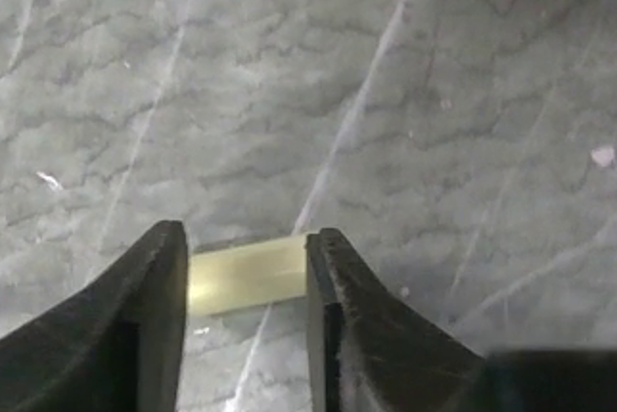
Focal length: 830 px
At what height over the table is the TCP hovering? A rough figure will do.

~3 cm

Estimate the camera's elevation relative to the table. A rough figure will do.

~17 cm

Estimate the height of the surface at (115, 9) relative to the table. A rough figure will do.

~0 cm

